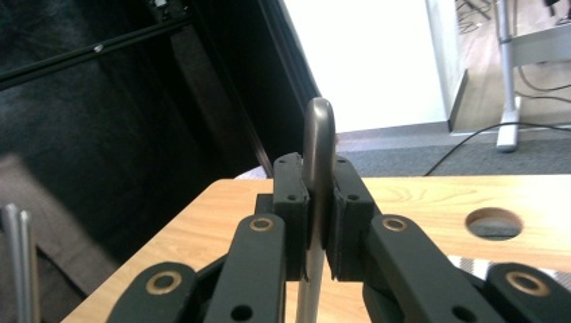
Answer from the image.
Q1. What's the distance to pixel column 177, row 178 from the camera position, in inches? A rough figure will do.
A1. Approximately 55 in

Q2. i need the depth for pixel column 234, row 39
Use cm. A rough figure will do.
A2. Approximately 137 cm

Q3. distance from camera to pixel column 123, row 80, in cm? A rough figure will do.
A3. Approximately 122 cm

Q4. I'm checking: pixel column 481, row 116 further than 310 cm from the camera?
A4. No

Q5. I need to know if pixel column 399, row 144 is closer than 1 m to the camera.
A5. No

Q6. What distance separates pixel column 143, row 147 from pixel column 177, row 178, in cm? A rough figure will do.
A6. Approximately 22 cm

